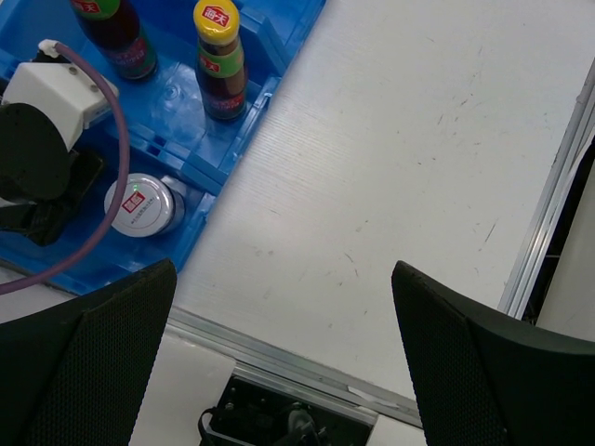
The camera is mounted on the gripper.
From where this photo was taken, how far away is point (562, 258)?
Somewhere near 577 mm.

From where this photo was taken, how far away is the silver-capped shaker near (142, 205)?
Somewhere near 344 mm.

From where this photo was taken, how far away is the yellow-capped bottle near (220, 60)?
Somewhere near 303 mm.

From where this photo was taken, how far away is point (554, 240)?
Somewhere near 565 mm.

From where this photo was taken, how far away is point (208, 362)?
Somewhere near 446 mm.

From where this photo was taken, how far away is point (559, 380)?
Somewhere near 54 mm.

